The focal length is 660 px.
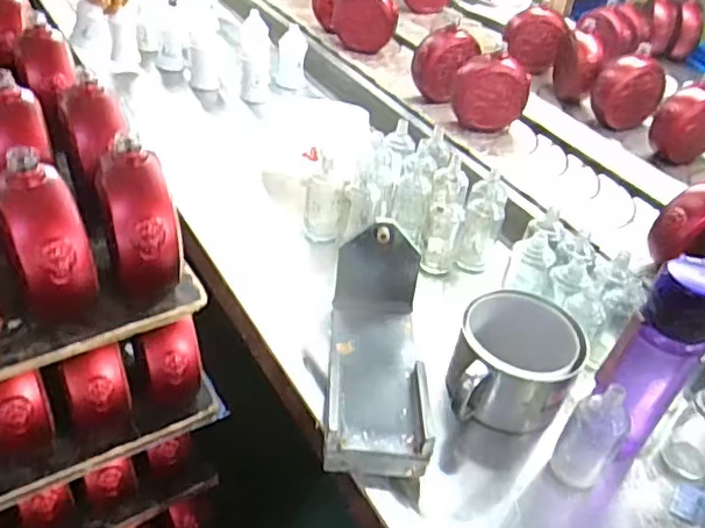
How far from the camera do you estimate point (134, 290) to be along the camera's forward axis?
0.608 meters

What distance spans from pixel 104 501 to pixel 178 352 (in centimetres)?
25.0

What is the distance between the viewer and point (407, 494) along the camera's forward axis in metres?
0.651

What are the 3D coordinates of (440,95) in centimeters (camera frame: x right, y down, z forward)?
(17.1, -32.8, 129.3)

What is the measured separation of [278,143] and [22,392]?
2.042 ft

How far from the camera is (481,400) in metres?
0.702

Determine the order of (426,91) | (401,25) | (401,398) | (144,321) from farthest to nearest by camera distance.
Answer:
(401,25), (426,91), (401,398), (144,321)

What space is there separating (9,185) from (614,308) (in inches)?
25.26

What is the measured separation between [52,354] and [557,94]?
1198mm

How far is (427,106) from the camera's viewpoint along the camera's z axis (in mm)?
1318

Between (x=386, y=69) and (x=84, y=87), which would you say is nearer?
(x=84, y=87)

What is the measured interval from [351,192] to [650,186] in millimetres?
618

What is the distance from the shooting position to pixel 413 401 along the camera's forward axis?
69.5 centimetres

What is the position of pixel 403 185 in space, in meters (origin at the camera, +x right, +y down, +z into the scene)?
(0.073, -0.114, 0.961)

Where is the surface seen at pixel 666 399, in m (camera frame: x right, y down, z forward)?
(0.311, 0.135, 0.658)

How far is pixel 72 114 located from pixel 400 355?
0.444 m

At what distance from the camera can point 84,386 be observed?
654mm

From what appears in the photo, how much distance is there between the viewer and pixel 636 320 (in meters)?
0.627

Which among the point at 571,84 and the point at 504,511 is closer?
the point at 504,511

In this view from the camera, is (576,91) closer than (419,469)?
No

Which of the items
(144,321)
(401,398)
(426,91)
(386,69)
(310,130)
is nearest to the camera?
(144,321)

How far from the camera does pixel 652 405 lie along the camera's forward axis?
0.645m

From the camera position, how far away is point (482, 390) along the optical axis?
2.289 feet
